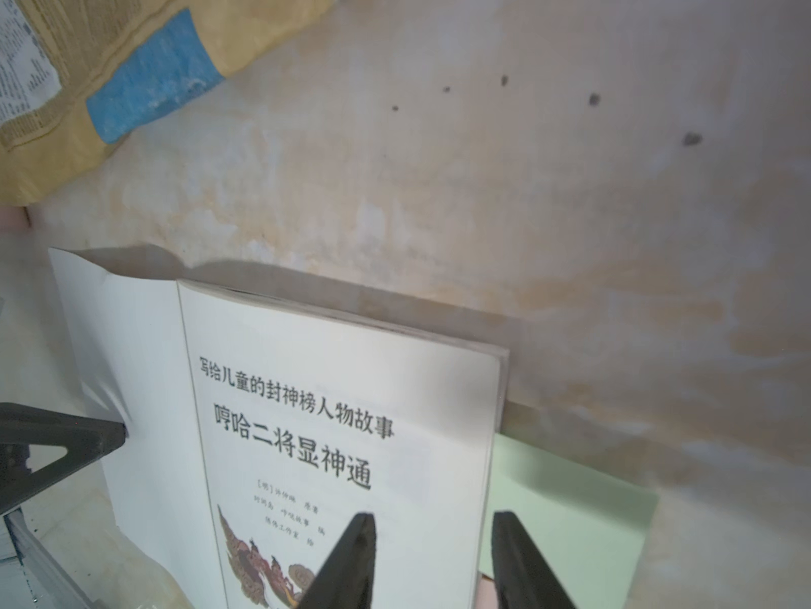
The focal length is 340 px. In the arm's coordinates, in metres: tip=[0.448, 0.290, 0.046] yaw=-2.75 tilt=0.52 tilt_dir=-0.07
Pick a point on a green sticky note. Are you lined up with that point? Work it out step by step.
Green sticky note: at (573, 506)
Going straight down, the gripper lands at: (474, 451)
Offset right in the picture ~ 0.034 m
Offset up in the picture ~ -0.010 m
Picture right, in the arm's axes = (cos(yaw), sin(yaw)) = (cos(-2.75), sin(-2.75)) = (-0.924, -0.382)
Picture up, in the arm's axes = (-sin(yaw), cos(yaw)) = (0.382, -0.924)
Move = offset right * picture right + offset up * picture up = 0.034 * (-0.924, -0.382) + (-0.010) * (0.382, -0.924) = (-0.035, -0.004) m
Goal = tip + move = (0.448, 0.290) + (-0.035, -0.004) = (0.413, 0.286) m
Length of the move = sqrt((-0.035)**2 + (-0.004)**2) = 0.035 m
Lined up (within 0.02 m)? 0.035 >= 0.02, so no
